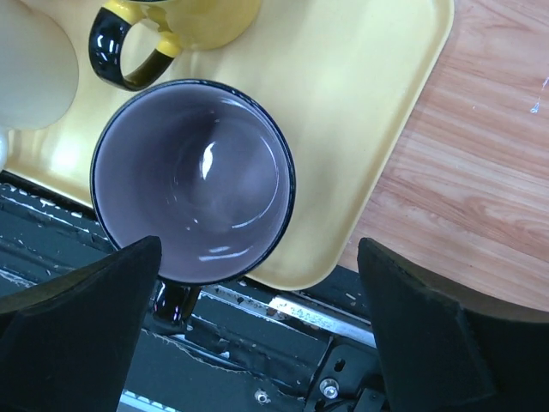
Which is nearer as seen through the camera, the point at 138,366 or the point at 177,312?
the point at 177,312

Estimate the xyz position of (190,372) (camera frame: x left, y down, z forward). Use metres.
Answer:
(0.061, 0.127, 0.249)

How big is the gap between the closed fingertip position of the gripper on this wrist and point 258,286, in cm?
10.0

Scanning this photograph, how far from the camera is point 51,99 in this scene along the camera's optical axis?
20.9cm

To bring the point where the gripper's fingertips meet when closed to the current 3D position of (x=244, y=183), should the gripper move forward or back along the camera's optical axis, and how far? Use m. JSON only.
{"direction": "forward", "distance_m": 0.067}

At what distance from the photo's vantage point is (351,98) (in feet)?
0.707

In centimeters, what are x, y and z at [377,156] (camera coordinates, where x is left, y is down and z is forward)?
(-6.8, -3.1, 21.7)

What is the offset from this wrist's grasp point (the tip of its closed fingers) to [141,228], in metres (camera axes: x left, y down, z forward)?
(0.060, -0.007, 0.020)

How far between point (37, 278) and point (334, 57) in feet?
0.863

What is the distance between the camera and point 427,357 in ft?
0.280

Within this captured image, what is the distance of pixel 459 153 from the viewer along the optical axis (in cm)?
22.0

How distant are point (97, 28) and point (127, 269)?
105mm

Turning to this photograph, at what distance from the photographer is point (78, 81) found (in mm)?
221

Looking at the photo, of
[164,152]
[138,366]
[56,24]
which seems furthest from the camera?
[138,366]

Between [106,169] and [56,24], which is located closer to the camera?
[106,169]

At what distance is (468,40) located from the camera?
20.9 centimetres

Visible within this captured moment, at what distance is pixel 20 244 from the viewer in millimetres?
242

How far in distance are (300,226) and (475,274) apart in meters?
0.128

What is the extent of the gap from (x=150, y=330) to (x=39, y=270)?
93mm

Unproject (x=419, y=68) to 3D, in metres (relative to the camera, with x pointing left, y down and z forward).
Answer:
(-0.092, -0.085, 0.208)

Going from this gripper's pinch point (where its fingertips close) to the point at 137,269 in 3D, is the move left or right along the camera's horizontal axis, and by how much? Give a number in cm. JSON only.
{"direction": "left", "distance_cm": 4.4}

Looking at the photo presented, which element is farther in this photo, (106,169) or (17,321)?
(106,169)

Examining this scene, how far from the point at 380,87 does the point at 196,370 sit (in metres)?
0.239

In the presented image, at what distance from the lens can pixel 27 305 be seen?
7.4cm

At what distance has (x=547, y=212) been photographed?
223 millimetres

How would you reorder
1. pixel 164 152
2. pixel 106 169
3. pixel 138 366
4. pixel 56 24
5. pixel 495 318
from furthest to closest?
pixel 138 366 > pixel 56 24 > pixel 164 152 > pixel 106 169 > pixel 495 318

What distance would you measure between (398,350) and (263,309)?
0.150 metres
